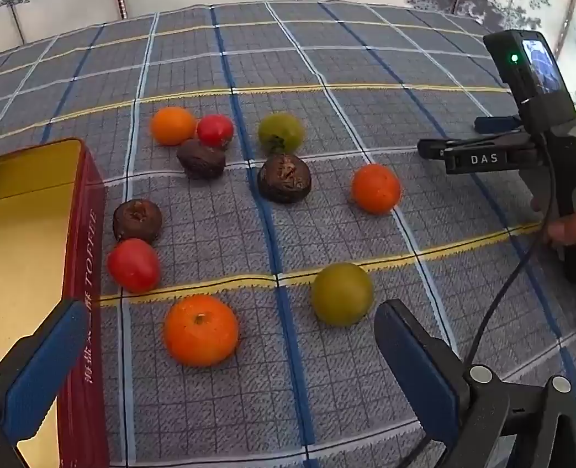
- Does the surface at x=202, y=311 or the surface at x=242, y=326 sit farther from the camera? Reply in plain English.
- Between the surface at x=202, y=311 and the surface at x=242, y=326, the one lying at greater depth is the surface at x=242, y=326.
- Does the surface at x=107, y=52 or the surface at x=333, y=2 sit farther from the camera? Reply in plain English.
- Between the surface at x=107, y=52 and the surface at x=333, y=2, the one lying at greater depth is the surface at x=333, y=2.
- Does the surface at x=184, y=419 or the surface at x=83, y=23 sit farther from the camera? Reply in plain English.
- Between the surface at x=184, y=419 and the surface at x=83, y=23, the one lying at greater depth is the surface at x=83, y=23.
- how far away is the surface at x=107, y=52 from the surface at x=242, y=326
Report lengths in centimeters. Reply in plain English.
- The distance of the surface at x=242, y=326 from the surface at x=107, y=52 is about 44.5 centimeters.
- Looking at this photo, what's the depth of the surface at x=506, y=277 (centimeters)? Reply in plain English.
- From where the picture was taken, the surface at x=506, y=277 is about 23.0 centimeters away.
